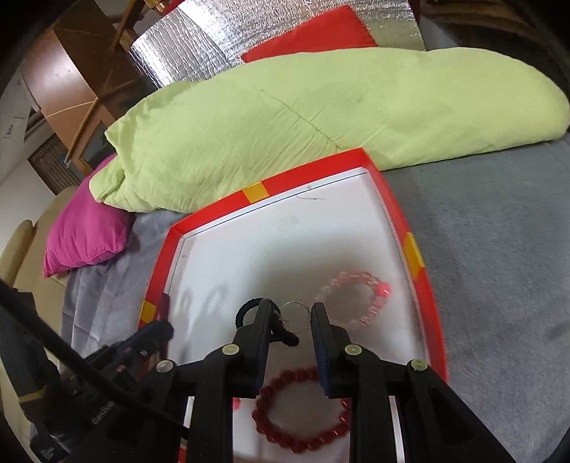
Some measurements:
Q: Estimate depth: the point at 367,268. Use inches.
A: 5.7
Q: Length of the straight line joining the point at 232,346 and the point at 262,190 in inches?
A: 7.3
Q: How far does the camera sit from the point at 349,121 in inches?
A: 7.2
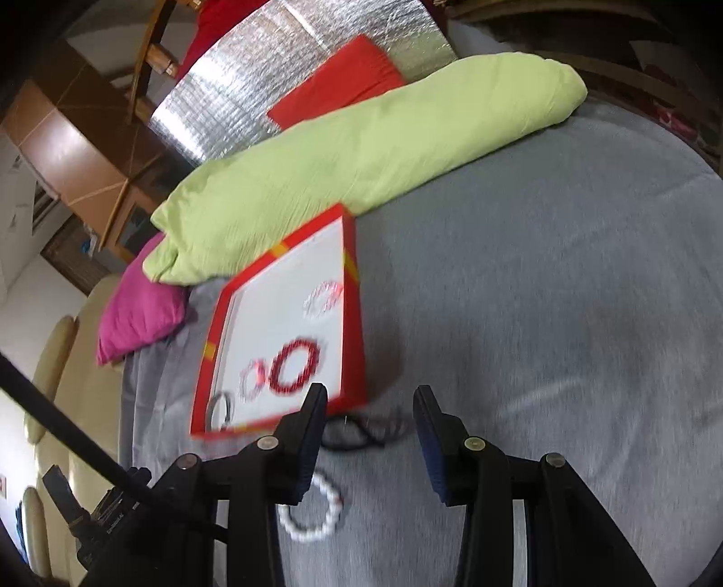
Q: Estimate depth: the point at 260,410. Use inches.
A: 10.4
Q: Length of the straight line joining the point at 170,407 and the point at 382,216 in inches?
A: 20.4
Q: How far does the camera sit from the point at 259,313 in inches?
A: 14.4
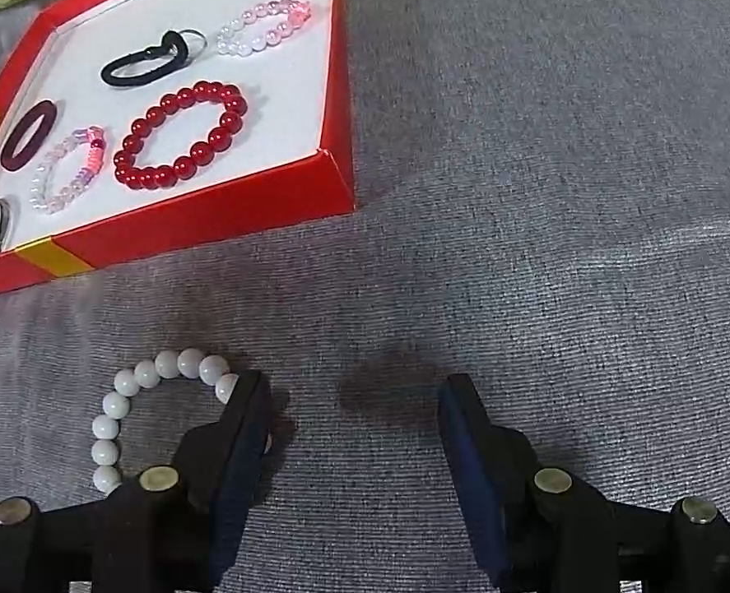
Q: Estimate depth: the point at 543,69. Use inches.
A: 7.1
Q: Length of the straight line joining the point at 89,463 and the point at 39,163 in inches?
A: 7.4
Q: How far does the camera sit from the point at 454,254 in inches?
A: 6.1
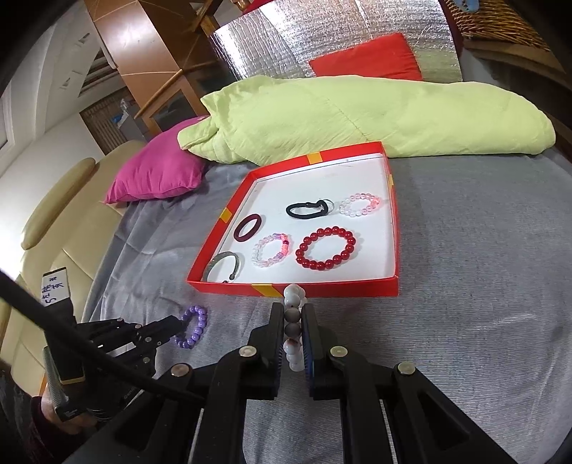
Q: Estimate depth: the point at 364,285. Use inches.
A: 6.8
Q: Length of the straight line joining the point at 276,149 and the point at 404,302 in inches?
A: 14.3
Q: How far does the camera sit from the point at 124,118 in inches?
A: 107.2
